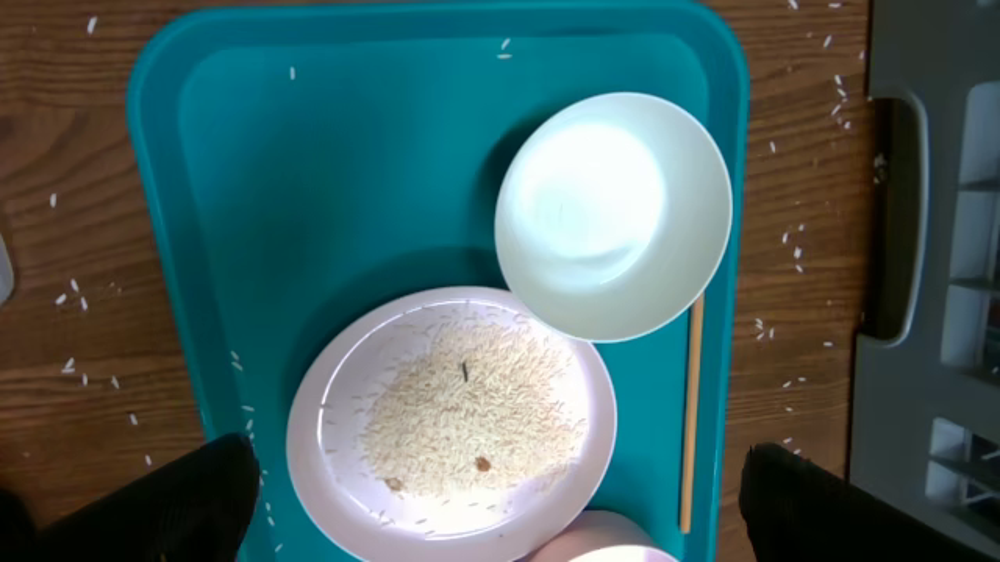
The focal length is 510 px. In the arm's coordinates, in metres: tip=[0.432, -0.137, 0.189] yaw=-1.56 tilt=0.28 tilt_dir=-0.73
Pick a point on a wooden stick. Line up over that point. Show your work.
Wooden stick: at (692, 361)
Going straight down, the gripper lands at: (434, 257)
Offset right in the picture ≈ 0.160 m
Offset up in the picture ≈ -0.071 m
Picture right, in the arm's axes = (cos(yaw), sin(yaw)) = (cos(-1.56), sin(-1.56)) = (0.011, -1.000)
Picture up, in the arm's axes = (-sin(yaw), cos(yaw)) = (1.000, 0.011)
Move = offset right × picture right + offset up × picture up = 0.160 × (0.011, -1.000) + (-0.071) × (1.000, 0.011) = (-0.069, -0.161) m
New position = tip + move = (0.432, -0.137) + (-0.069, -0.161) = (0.363, -0.298) m
Distance to move = √((-0.069)² + (-0.161)²) = 0.175 m
Lined up before moving (within 0.02 m)? 0.175 ≥ 0.02, so no
